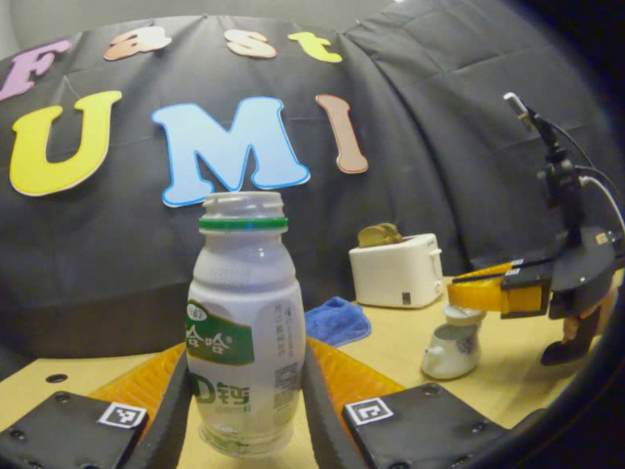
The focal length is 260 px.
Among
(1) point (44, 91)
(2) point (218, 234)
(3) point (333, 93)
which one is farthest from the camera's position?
(3) point (333, 93)

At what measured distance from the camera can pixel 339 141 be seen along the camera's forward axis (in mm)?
774

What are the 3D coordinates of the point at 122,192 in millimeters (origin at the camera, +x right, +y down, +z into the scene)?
(-416, -108, 453)

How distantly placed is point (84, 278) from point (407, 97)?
4.257 feet

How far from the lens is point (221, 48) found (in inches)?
25.33

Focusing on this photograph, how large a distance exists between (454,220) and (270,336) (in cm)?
86.0

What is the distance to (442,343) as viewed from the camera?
0.841 feet

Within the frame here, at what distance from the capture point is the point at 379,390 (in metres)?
0.08

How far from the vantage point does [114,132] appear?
1.480 feet

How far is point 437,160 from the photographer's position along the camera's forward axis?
83.4cm

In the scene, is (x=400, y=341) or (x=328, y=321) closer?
(x=400, y=341)

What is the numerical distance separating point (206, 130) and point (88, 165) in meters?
0.32

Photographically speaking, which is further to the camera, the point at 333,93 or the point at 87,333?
the point at 333,93

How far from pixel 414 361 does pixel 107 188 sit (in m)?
0.71

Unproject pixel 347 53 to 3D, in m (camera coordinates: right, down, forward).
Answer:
(0.251, -0.967, 0.960)

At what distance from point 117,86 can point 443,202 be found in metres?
1.12

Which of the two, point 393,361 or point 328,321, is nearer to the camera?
point 393,361

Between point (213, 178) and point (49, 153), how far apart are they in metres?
0.46

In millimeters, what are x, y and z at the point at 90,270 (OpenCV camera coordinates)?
(-467, 96, 399)

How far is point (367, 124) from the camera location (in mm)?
869

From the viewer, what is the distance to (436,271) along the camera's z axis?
55.4 cm

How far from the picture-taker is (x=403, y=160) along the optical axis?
2.941ft

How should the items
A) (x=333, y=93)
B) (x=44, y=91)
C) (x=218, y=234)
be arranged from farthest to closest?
1. (x=333, y=93)
2. (x=44, y=91)
3. (x=218, y=234)
